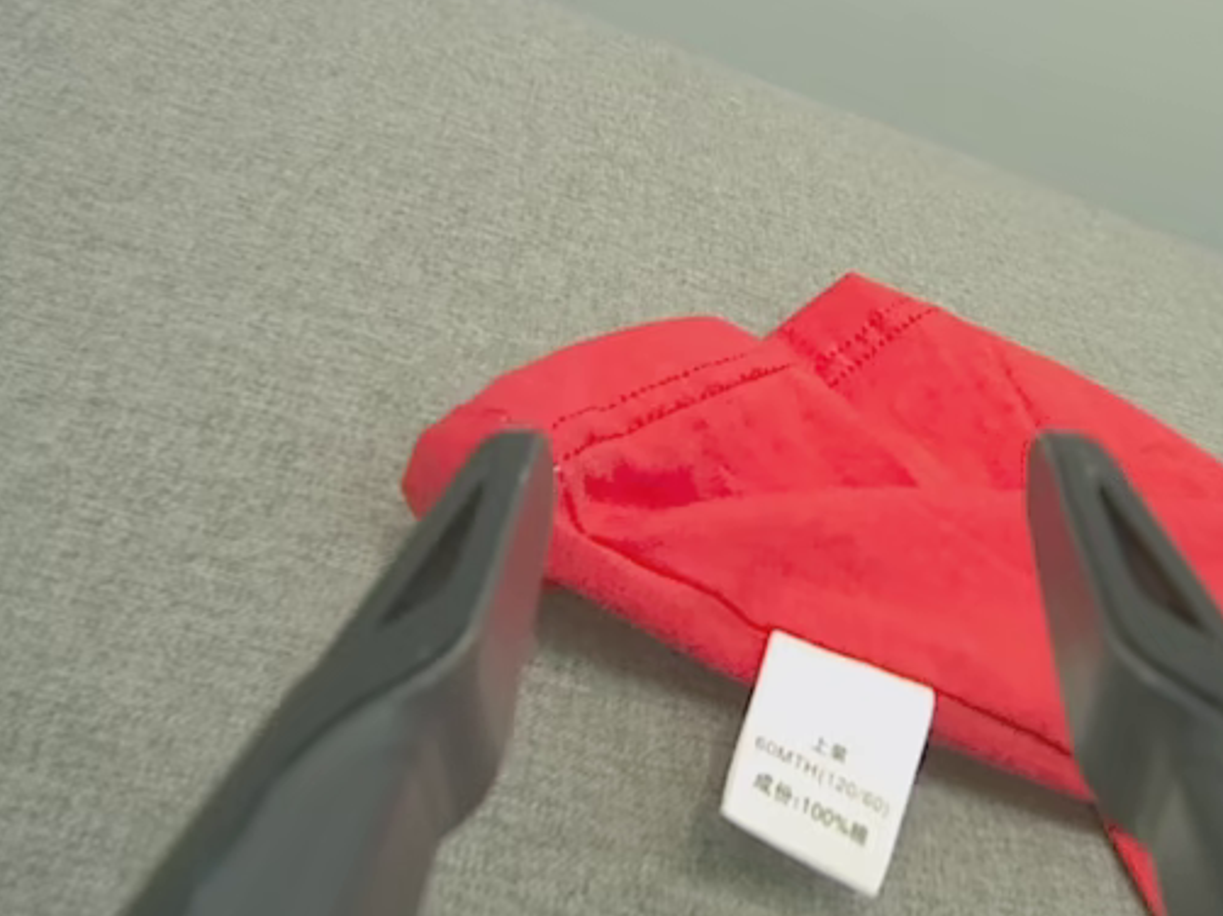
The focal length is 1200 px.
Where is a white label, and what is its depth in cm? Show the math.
Location: (839, 719)
Endpoints: (796, 855), (857, 660)
Size in pixels = √((857 − 796)² + (855 − 660)²) = 204 px
Real size ≈ 2.8 cm
Depth = focal length × real size / size in pixels = 1200 × 2.8 / 204 = 16.5 cm
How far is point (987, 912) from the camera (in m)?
0.17
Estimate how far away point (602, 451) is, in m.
0.17
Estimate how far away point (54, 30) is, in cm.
22.7
